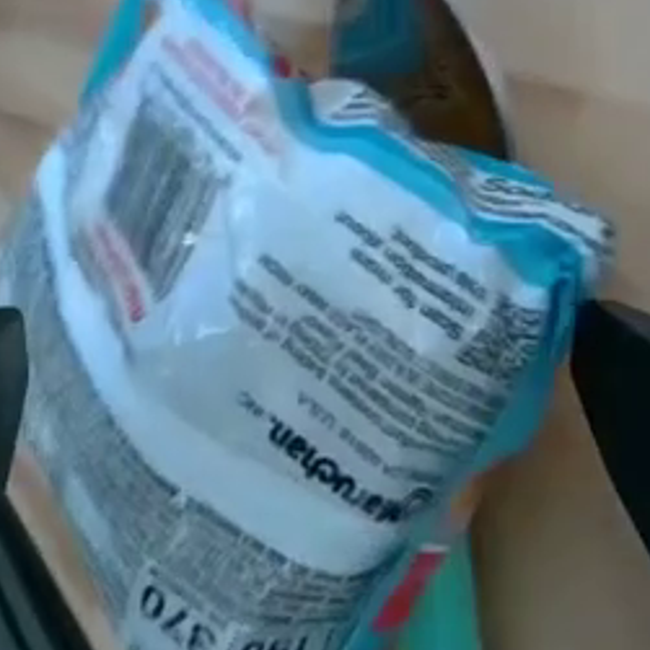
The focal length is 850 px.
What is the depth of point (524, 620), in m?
0.129
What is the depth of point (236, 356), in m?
0.109
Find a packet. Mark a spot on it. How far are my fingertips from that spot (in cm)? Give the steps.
Where the fingertips would meet: at (324, 351), depth ≈ 10.9 cm
Packet: at (299, 280), depth ≈ 10.5 cm
Ahead = object depth − fingertip depth = 10.5 − 10.9 = -0.4 cm
Right of the fingertips ≈ -0.4 cm
Down from the fingertips ≈ -0.9 cm
Straight-line distance = √(ahead² + right² + down²) = √((-0.4)² + (-0.4)² + (-0.9)²) = 1.1 cm
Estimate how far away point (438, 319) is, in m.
0.099
